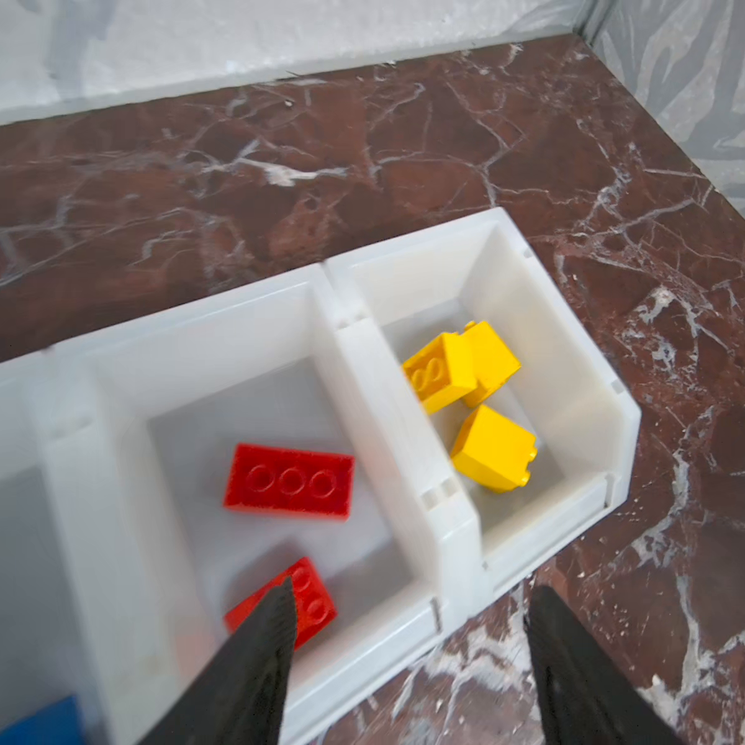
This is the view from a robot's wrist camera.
Looking at a see-through print of this image from behind, is the red lego near x=279, y=482 to the left or right of the yellow lego near x=494, y=451?
Right.
Answer false or true: the yellow lego near x=494, y=451 is to the right of the red lego near x=279, y=482.
True.
